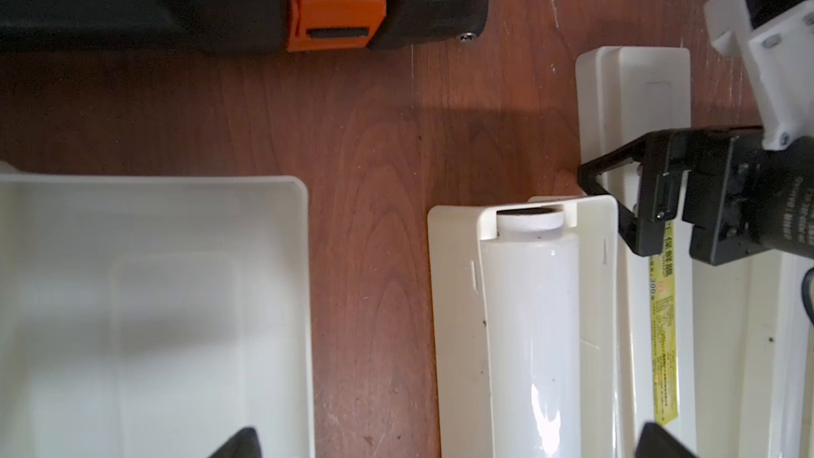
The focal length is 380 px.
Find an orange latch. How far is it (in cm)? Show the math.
Pixel: (335, 17)
Edges: (289, 12), (385, 15)
Span in pixels = √((385 - 289)² + (15 - 12)²) = 96 px
Actual span ≈ 3.5 cm
Depth = focal length × actual span / span in pixels = 380 × 3.5 / 96 = 13.9 cm
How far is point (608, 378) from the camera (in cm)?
21.4
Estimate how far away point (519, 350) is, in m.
0.185
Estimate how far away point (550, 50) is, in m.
0.259
